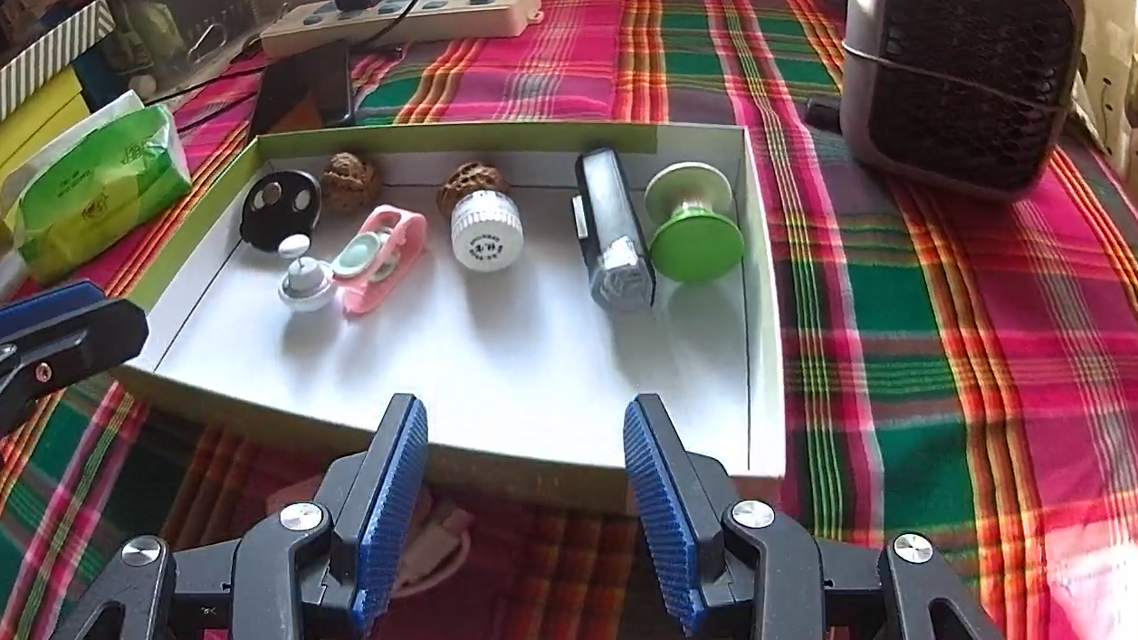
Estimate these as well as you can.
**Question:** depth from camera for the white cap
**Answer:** 8.1 in

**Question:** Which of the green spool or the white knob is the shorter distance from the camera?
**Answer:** the green spool

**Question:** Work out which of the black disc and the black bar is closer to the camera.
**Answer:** the black bar

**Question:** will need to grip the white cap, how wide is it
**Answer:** 1.0 in

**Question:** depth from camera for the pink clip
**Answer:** 8.2 in

